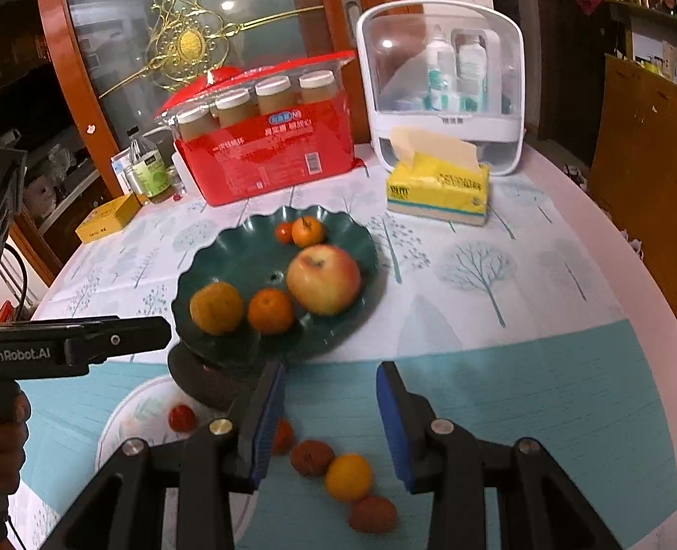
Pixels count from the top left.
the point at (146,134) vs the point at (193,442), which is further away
the point at (146,134)
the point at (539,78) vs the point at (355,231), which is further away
the point at (539,78)
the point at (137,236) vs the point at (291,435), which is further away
the point at (137,236)
